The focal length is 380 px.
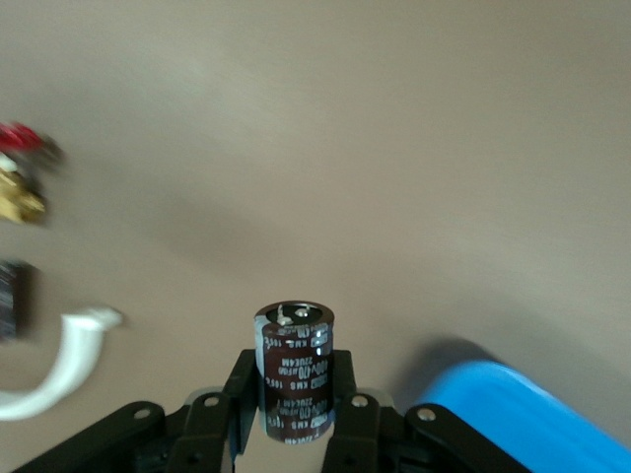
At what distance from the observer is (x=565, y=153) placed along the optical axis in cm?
27.3

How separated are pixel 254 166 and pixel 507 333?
23.2 cm

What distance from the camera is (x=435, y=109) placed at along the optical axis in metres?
0.277

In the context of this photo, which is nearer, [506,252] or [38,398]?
[506,252]

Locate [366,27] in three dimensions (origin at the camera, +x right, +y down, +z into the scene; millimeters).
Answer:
(34, -155, 275)

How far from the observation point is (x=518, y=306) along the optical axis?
0.943 feet

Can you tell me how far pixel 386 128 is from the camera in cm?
28.1

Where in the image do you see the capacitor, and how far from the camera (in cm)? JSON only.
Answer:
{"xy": [295, 360], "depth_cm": 13.7}

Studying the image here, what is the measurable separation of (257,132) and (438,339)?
211 mm

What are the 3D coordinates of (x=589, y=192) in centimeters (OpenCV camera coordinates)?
(19.6, -3.5, 27.4)

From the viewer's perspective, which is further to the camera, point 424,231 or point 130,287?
point 130,287

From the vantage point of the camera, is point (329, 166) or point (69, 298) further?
point (69, 298)

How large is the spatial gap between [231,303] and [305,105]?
0.164 meters

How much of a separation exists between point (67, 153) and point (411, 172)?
0.272 m

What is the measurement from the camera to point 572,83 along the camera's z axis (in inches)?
10.53

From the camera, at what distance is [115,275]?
0.312m

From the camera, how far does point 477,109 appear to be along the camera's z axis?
275 millimetres

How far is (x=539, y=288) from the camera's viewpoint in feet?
0.933
